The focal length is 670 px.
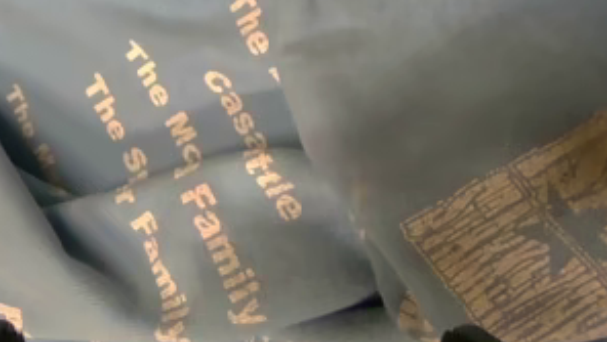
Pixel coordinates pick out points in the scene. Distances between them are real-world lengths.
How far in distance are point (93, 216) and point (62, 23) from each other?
64 millimetres

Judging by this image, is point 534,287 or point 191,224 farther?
point 191,224

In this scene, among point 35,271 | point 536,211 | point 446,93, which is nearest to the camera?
point 536,211

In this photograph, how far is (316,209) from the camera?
0.604 feet

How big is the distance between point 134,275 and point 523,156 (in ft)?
0.408

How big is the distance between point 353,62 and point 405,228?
0.172 feet

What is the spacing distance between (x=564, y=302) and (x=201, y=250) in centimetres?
10.0

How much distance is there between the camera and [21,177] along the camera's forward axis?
21.5 cm

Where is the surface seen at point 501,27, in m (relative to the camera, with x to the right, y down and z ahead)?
(0.048, -0.035, 0.167)

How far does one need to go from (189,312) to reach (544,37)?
0.124 m

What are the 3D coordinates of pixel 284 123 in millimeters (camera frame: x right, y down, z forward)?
(-6, -14, 190)

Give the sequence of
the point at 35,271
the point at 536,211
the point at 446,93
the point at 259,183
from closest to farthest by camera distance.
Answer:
the point at 536,211
the point at 446,93
the point at 259,183
the point at 35,271

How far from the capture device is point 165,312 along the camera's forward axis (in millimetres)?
205

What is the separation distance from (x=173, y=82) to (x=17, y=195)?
0.065 metres

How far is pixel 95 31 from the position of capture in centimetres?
20.4

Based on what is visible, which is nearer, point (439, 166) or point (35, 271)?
point (439, 166)

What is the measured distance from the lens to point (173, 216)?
0.200m

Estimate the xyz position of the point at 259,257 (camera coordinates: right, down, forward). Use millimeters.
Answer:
(-13, 24, 191)

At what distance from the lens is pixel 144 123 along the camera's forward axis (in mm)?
204

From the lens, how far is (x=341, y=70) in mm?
175

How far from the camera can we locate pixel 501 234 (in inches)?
5.51

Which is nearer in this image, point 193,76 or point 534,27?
point 534,27

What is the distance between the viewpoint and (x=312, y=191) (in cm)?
18.5
